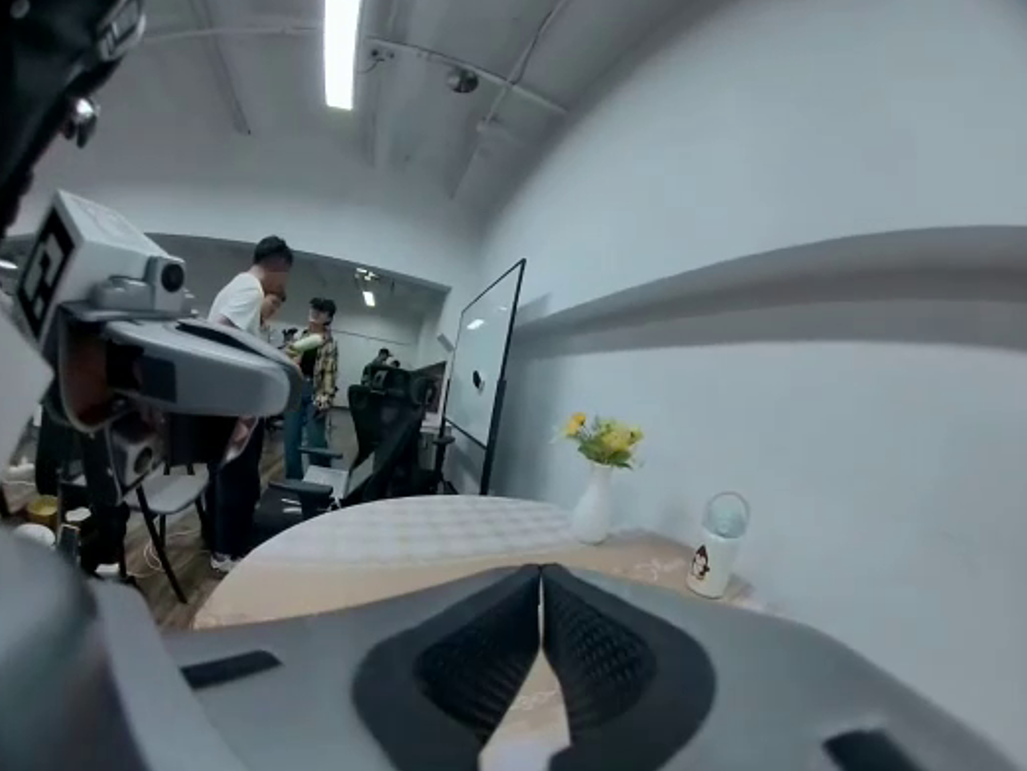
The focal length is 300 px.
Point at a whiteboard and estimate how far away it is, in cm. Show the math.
Position in the image: (479, 359)
Opposite edges: (464, 435), (493, 284)
Span in the image = sqrt((493 - 464)^2 + (435 - 284)^2) = 154 px
Real span: about 93.6 cm
Distance = focal length * real span / span in the image = 300 * 93.6 / 154 = 182.3 cm
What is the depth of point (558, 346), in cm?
156.9
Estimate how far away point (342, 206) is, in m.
2.404
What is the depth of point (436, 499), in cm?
86.0
